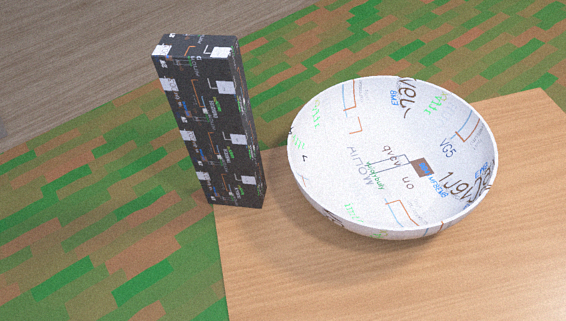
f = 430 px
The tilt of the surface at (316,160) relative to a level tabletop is 39°.
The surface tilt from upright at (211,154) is 0°.
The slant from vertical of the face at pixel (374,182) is 90°.
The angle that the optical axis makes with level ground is 50°.
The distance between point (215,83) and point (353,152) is 19 centimeters.
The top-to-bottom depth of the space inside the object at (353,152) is 5 centimeters.
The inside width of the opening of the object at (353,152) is 17 centimeters.
